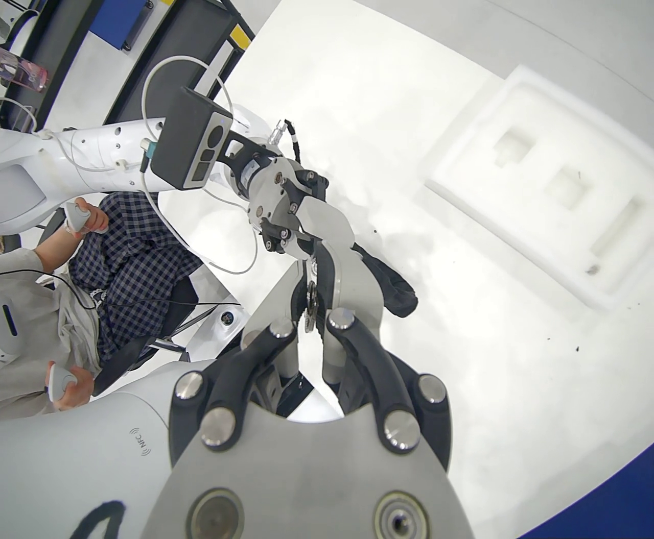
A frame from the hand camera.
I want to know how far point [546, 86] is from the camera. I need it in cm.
30.8
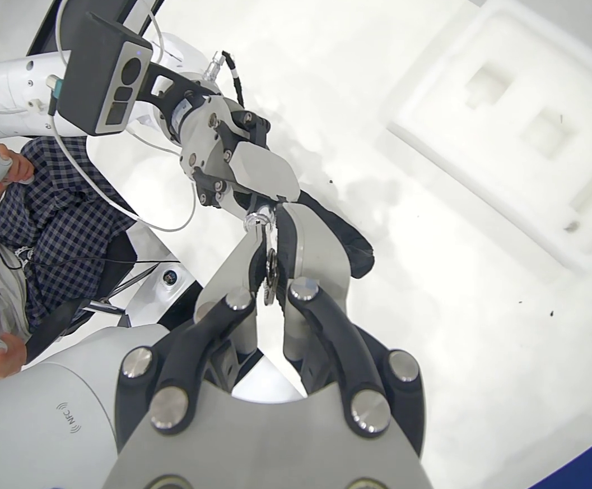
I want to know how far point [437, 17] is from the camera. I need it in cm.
34.6
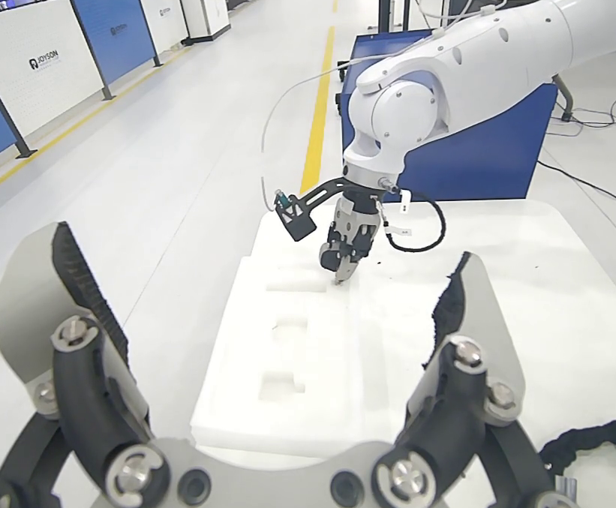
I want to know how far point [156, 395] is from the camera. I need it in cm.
112.8
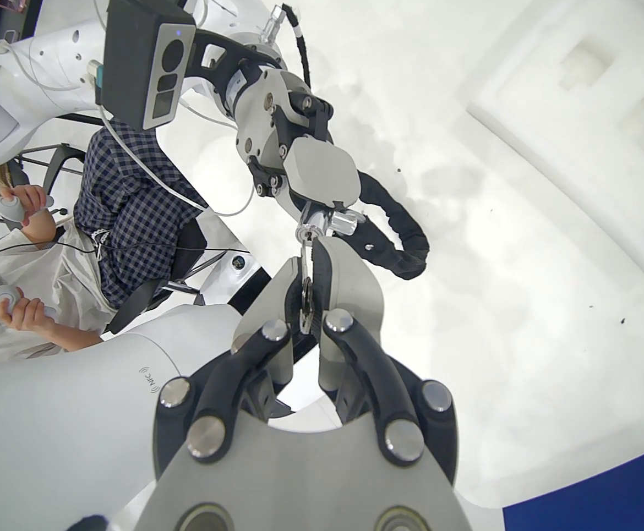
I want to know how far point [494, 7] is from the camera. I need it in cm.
29.2
